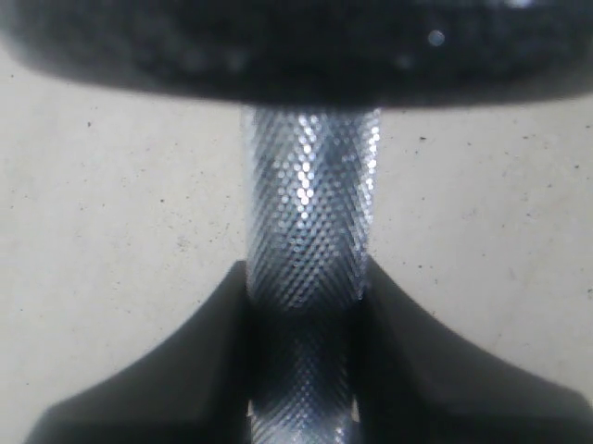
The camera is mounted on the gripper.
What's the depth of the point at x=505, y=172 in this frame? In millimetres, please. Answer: 172 millimetres
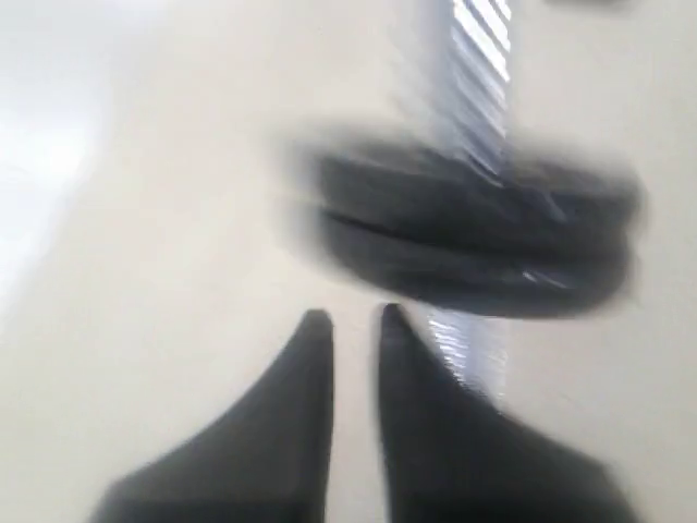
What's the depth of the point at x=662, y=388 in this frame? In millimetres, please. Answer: 203 millimetres
